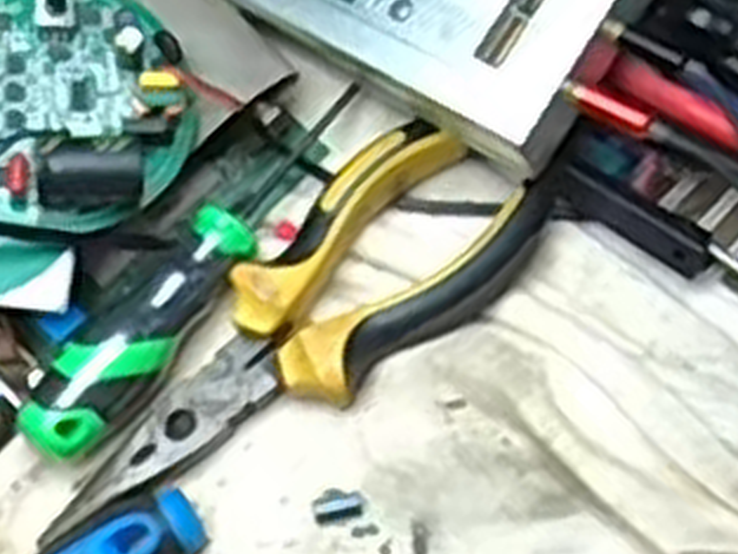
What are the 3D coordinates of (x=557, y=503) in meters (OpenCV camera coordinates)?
(0.049, 0.059, 0.389)

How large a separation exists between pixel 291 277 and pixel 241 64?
2.41 inches

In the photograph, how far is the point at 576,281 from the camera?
0.419m

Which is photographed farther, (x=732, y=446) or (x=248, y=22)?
(x=248, y=22)

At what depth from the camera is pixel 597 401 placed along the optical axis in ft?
1.283

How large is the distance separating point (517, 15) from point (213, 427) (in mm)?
136

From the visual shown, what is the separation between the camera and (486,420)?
399 millimetres

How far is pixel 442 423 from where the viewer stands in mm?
398

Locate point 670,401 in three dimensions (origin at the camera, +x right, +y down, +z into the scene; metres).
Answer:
(0.078, 0.032, 0.384)

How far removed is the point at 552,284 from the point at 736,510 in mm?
82

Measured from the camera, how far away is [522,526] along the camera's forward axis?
1.263ft

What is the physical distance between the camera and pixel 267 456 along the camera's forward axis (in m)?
0.404

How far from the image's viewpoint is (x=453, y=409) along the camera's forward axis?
1.310ft

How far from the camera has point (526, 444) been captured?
1.295ft

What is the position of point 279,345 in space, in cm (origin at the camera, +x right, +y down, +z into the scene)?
(-2.4, 1.8, 40.2)

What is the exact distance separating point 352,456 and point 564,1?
134 mm

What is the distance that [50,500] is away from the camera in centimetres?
40.2

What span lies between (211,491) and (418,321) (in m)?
0.072

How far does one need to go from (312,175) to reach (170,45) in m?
0.056
